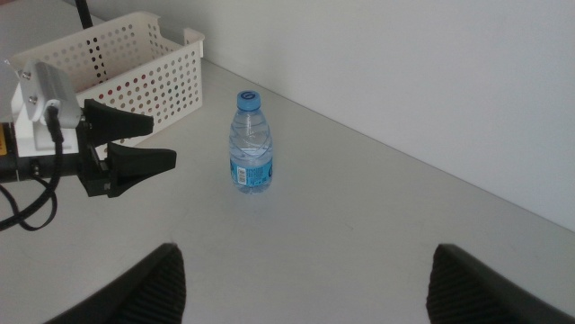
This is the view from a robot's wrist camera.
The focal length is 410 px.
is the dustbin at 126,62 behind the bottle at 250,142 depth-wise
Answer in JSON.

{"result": true}

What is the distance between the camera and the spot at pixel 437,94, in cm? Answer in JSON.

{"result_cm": 62.5}

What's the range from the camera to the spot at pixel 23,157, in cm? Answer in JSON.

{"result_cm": 36.6}

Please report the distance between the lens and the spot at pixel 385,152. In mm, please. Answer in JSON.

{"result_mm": 722}

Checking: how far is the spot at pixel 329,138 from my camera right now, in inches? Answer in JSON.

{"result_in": 29.6}

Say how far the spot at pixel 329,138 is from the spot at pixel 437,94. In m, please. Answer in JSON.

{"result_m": 0.207}

